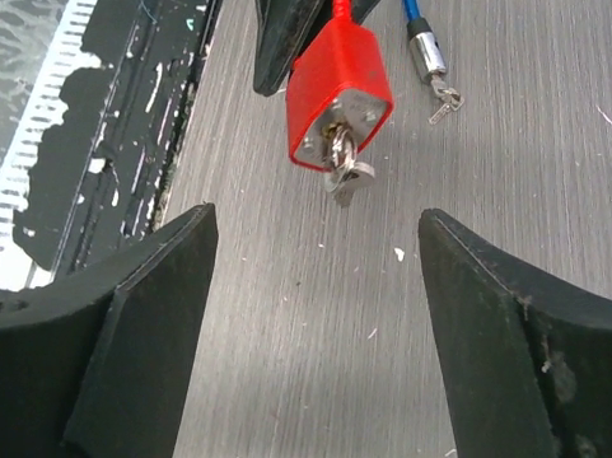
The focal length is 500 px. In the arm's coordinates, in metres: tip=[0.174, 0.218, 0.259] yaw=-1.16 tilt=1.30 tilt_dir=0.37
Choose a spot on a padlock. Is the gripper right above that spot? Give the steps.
Padlock: pixel (337, 88)
Spot straight below the gripper: (316, 218)
Error right in the image ~ 0.002 m
Error up in the image ~ 0.021 m
Image right, in the arm's axes = (cos(yaw), sin(yaw)) = (cos(-1.16), sin(-1.16)) = (0.399, -0.917)
Image up, in the arm's axes = (-sin(yaw), cos(yaw)) = (0.917, 0.399)
Move = error right * image right + error up * image up = 0.002 * (0.399, -0.917) + 0.021 * (0.917, 0.399) = (0.020, 0.007) m
Target = tip + move = (0.174, 0.218) + (0.020, 0.007) = (0.194, 0.225) m
Distance to move = sqrt(0.020**2 + 0.007**2) = 0.021 m
Lined up (within 0.02 m)? 0.021 >= 0.02, so no
